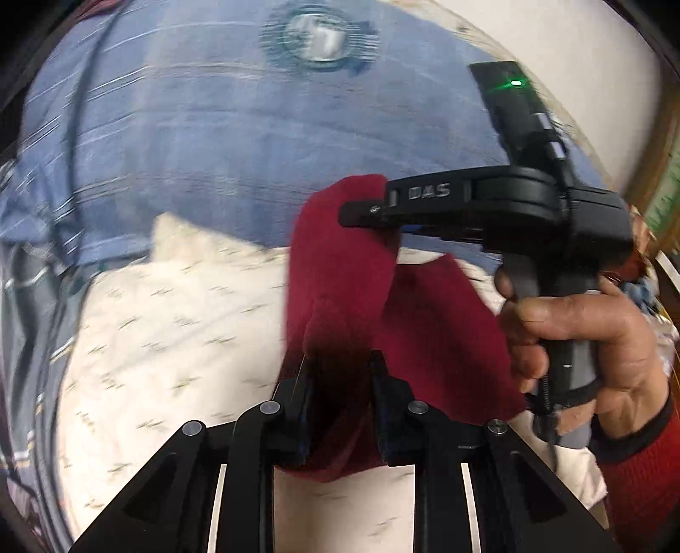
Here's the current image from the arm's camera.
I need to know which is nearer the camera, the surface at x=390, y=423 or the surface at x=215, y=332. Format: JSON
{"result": "surface at x=390, y=423"}

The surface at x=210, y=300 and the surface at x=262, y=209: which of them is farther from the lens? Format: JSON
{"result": "surface at x=262, y=209"}

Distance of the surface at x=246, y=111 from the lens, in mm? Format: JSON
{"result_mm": 237}

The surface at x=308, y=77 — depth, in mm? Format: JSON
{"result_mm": 236}

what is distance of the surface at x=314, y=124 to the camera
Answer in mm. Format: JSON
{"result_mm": 267}

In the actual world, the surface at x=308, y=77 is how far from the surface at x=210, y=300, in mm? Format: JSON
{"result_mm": 281}

